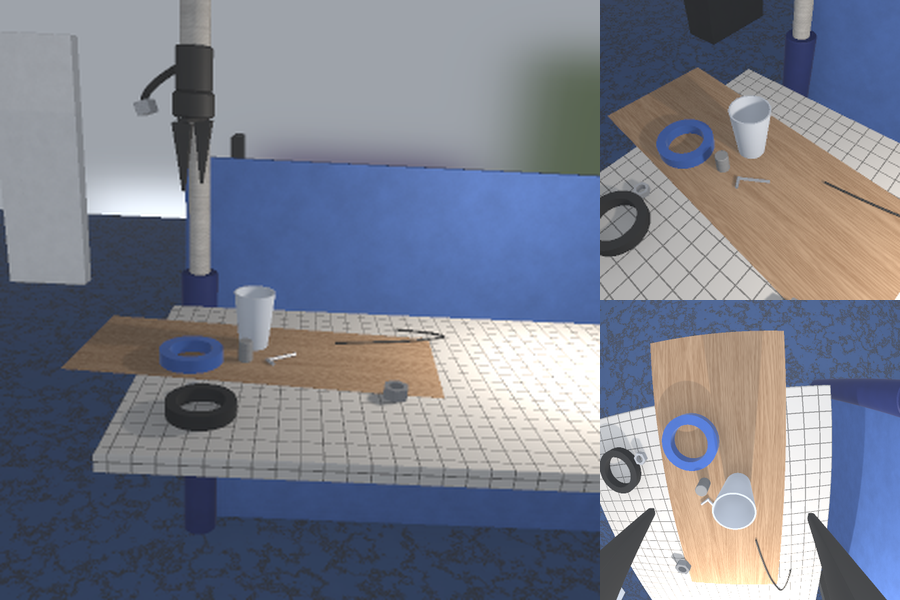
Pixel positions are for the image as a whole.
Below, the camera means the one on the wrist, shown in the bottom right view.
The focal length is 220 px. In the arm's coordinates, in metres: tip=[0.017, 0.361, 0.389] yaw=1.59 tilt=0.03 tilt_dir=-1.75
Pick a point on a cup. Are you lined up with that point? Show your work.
Cup: pixel (734, 505)
Spot straight below the gripper: (745, 428)
Gap right in the image: about -0.017 m
Gap up in the image: about -0.150 m
Image right, in the arm's axes = (cos(yaw), sin(yaw)) = (cos(1.59), sin(1.59)) = (-0.019, 1.000)
Image up, in the arm's axes = (-sin(yaw), cos(yaw)) = (-1.000, -0.019)
Move = gap right * image right + gap up * image up = -0.017 * (-0.019, 1.000) + (-0.150) * (-1.000, -0.019) = (0.150, -0.014) m
Target = tip + move = (0.017, 0.361) + (0.150, -0.014) = (0.167, 0.347) m
Length of the move = sqrt(0.150^2 + (-0.014)^2) = 0.151 m
Lined up (within 0.02 m)? 0.151 >= 0.02, so no
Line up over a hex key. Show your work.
Hex key: pixel (706, 501)
Spot straight below the gripper: (745, 428)
Gap right in the image: about -0.084 m
Gap up in the image: about -0.164 m
Image right, in the arm's axes = (cos(yaw), sin(yaw)) = (cos(1.59), sin(1.59)) = (-0.019, 1.000)
Image up, in the arm's axes = (-sin(yaw), cos(yaw)) = (-1.000, -0.019)
Move = gap right * image right + gap up * image up = -0.084 * (-0.019, 1.000) + (-0.164) * (-1.000, -0.019) = (0.166, -0.081) m
Target = tip + move = (0.017, 0.361) + (0.166, -0.081) = (0.183, 0.280) m
Length of the move = sqrt(0.166^2 + (-0.081)^2) = 0.185 m
Lined up already (within 0.02 m)? 0.185 >= 0.02, so no
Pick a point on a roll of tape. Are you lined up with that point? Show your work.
Roll of tape: pixel (674, 450)
Spot straight below the gripper: (745, 428)
Gap right in the image: about -0.142 m
Gap up in the image: about -0.044 m
Image right, in the arm's axes = (cos(yaw), sin(yaw)) = (cos(1.59), sin(1.59)) = (-0.019, 1.000)
Image up, in the arm's axes = (-sin(yaw), cos(yaw)) = (-1.000, -0.019)
Move = gap right * image right + gap up * image up = -0.142 * (-0.019, 1.000) + (-0.044) * (-1.000, -0.019) = (0.047, -0.141) m
Target = tip + move = (0.017, 0.361) + (0.047, -0.141) = (0.064, 0.220) m
Length of the move = sqrt(0.047^2 + (-0.141)^2) = 0.149 m
Lined up (within 0.02 m)? 0.149 >= 0.02, so no
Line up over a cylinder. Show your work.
Cylinder: pixel (702, 486)
Spot straight below the gripper: (745, 428)
Gap right in the image: about -0.081 m
Gap up in the image: about -0.111 m
Image right, in the arm's axes = (cos(yaw), sin(yaw)) = (cos(1.59), sin(1.59)) = (-0.019, 1.000)
Image up, in the arm's axes = (-sin(yaw), cos(yaw)) = (-1.000, -0.019)
Move = gap right * image right + gap up * image up = -0.081 * (-0.019, 1.000) + (-0.111) * (-1.000, -0.019) = (0.113, -0.079) m
Target = tip + move = (0.017, 0.361) + (0.113, -0.079) = (0.130, 0.282) m
Length of the move = sqrt(0.113^2 + (-0.079)^2) = 0.138 m
Lined up already (within 0.02 m)? 0.138 >= 0.02, so no
